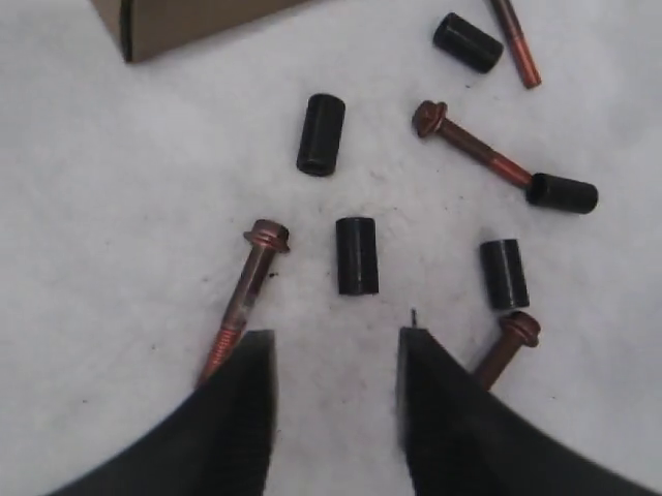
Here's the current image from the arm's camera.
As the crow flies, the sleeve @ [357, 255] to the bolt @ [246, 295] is 5 cm.
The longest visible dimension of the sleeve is 3 cm.
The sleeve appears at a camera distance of 22 cm.
